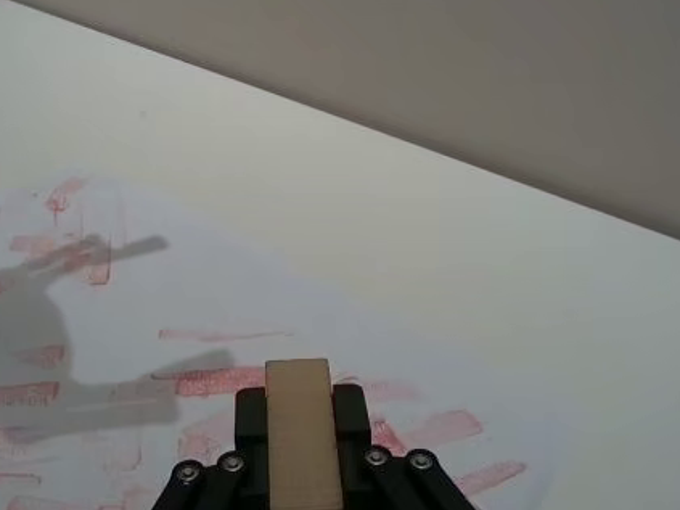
the spot at (626, 477) / the spot at (50, 317) distance (meters): 0.231
the spot at (153, 243) camera distance (meters): 0.308
the spot at (151, 330) camera range (meters): 0.261
the spot at (278, 399) observed depth (meters): 0.159
distance between the spot at (151, 330) and the spot at (278, 399) (meters): 0.120
